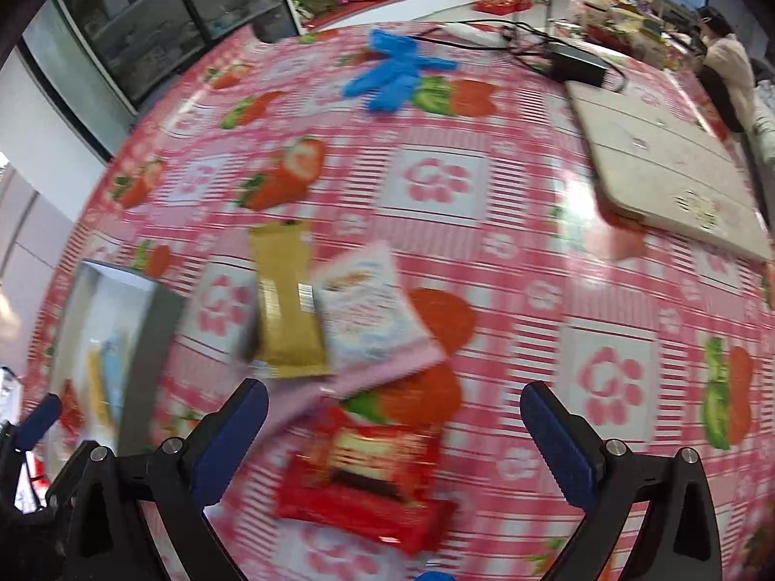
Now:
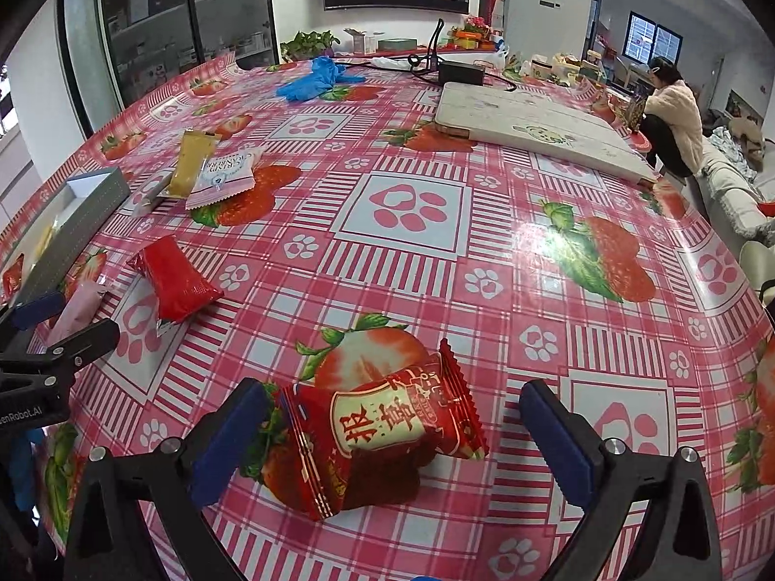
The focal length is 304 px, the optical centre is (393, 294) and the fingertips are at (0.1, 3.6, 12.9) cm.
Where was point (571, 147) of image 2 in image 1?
[722, 232]
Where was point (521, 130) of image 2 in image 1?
[682, 205]
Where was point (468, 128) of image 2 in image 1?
[643, 211]
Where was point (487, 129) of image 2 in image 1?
[660, 212]
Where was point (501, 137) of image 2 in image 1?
[669, 225]
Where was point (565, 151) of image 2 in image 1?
[716, 239]
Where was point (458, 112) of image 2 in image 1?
[623, 169]
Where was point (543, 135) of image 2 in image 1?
[698, 211]
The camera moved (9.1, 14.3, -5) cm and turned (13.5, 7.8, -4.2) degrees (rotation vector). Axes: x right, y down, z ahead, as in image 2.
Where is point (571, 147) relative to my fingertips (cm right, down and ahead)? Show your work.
In image 1: (722, 232)
Lens distortion: too large to triangulate
Depth by eye: about 22.9 cm
Right of the camera: about 17.0 cm
Down from the camera: about -14.0 cm
Offset = (right, down, depth) - fingertips = (17.0, -14.0, 22.9) - (0.1, 3.6, 12.9) = (16.9, -17.6, 10.0) cm
Between the fingers? no
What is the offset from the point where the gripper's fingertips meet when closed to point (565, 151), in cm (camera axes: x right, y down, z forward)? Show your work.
In image 1: (716, 239)
Lens distortion: too large to triangulate
Depth by eye: about 22.7 cm
Right of the camera: about 16.1 cm
Down from the camera: about -13.3 cm
Offset = (right, down, depth) - fingertips = (16.1, -13.3, 22.7) - (0.1, 3.6, 12.9) = (16.0, -16.9, 9.8) cm
Between the fingers? no
